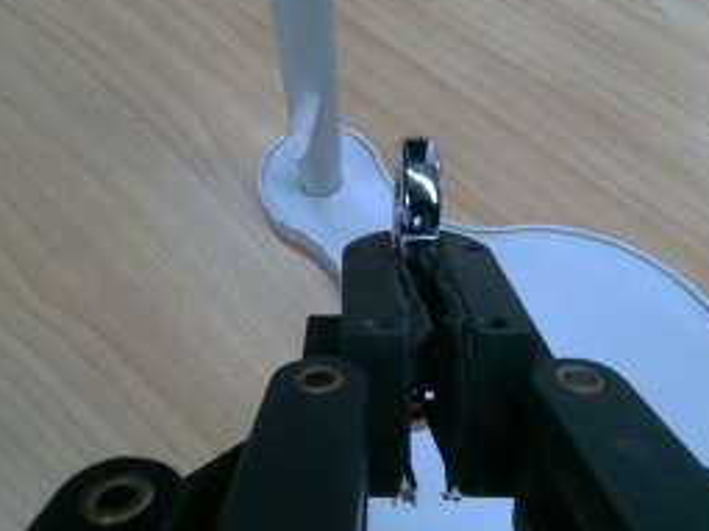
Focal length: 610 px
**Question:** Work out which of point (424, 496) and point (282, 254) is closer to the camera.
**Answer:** point (424, 496)

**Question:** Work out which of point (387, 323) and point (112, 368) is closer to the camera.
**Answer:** point (387, 323)

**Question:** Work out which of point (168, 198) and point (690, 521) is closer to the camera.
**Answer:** point (690, 521)

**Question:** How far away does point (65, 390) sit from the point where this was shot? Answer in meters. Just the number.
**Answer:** 0.257

